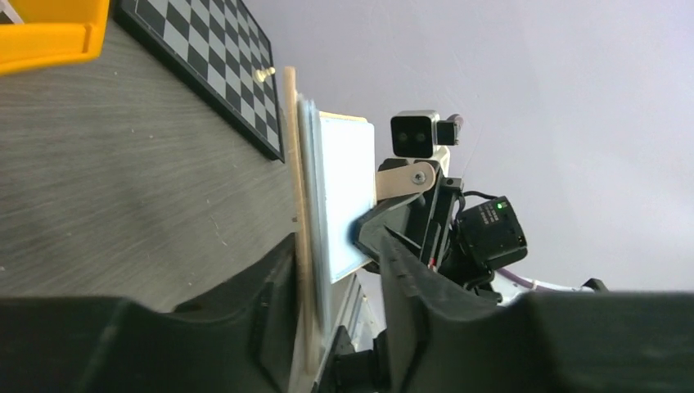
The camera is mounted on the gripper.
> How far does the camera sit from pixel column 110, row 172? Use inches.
Depth: 11.4 in.
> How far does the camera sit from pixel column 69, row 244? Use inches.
Depth: 9.4 in.
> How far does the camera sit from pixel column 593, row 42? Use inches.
Depth: 25.6 in.
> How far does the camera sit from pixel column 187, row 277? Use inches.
Depth: 13.1 in.
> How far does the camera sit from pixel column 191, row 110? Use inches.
Depth: 16.9 in.
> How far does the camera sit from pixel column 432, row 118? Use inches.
Depth: 12.7 in.
